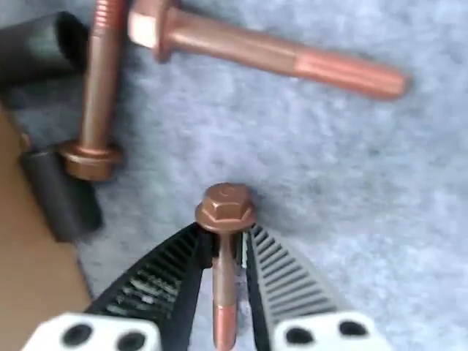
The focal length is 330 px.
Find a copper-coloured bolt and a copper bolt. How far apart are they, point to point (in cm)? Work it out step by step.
Copper-coloured bolt: pixel (161, 27), depth ≈ 8.7 cm
Copper bolt: pixel (90, 156), depth ≈ 10.6 cm
Offset across the image ≈ 4.3 cm
Depth offset = 10.6 - 8.7 = 1.9 cm
Total distance = sqrt(offset across the image^2 + depth offset^2) = sqrt(4.3^2 + 1.9^2) = 4.7 cm
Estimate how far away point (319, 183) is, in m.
0.109
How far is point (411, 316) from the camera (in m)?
0.121
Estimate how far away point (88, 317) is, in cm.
7.5
